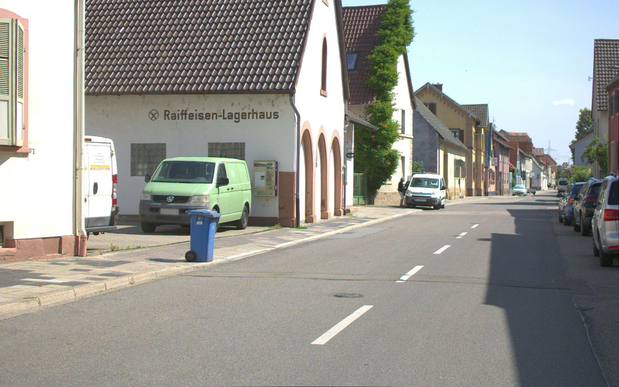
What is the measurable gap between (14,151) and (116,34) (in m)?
19.8

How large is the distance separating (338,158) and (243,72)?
7.84 metres

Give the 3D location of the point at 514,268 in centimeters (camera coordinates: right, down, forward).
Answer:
(364, 138, 1944)

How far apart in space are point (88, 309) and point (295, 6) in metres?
23.3

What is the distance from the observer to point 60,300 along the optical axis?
518 inches

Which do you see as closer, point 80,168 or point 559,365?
point 559,365

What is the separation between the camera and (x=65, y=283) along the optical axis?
47.8 ft

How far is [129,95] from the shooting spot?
110 feet

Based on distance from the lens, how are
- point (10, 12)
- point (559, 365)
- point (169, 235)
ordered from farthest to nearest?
point (169, 235), point (10, 12), point (559, 365)

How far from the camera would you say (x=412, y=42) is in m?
59.6

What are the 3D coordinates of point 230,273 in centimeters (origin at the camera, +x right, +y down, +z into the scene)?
(-122, 133, 1757)

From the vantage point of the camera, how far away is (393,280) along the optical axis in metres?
16.5

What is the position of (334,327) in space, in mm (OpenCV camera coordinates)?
(273, 1398, 11259)

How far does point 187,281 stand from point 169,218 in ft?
36.3

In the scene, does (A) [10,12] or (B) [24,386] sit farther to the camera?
(A) [10,12]

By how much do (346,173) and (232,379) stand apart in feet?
113

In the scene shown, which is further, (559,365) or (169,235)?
(169,235)

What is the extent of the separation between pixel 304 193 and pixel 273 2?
22.0 feet

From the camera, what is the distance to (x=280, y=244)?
2558 cm

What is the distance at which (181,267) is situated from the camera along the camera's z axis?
18.0 m

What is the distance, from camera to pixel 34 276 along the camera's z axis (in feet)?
49.8

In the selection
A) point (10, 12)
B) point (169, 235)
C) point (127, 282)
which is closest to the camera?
point (127, 282)

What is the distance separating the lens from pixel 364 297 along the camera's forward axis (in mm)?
14162
